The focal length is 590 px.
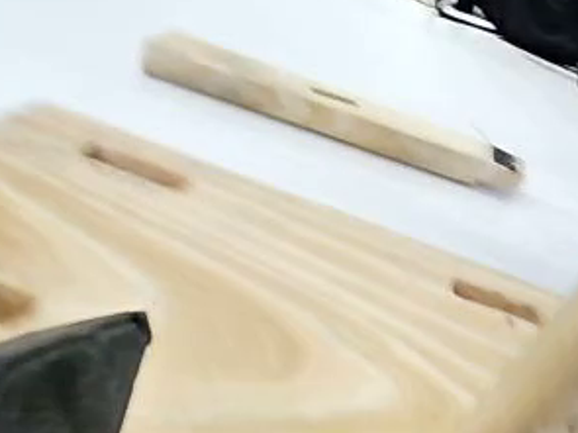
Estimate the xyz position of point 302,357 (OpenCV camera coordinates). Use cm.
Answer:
(0.4, 3.9, 15.9)

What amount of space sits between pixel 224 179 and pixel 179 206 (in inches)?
1.33

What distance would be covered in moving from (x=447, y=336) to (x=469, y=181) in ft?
0.74

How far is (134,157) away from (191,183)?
0.083 ft

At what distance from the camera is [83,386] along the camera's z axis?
8.0 cm

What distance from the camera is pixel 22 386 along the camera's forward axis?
6.8 centimetres

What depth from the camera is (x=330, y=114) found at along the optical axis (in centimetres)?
38.3

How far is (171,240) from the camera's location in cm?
19.8

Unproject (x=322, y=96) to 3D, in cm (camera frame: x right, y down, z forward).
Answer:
(2.3, -7.6, 39.3)

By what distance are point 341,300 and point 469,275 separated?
2.63 inches

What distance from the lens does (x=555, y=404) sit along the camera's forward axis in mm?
106

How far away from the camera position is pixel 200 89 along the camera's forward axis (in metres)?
0.39

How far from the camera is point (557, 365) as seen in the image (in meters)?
0.10

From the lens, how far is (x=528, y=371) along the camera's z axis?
11.2 cm

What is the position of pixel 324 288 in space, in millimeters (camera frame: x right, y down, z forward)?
(12, 24, 193)

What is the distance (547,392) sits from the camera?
0.11 m
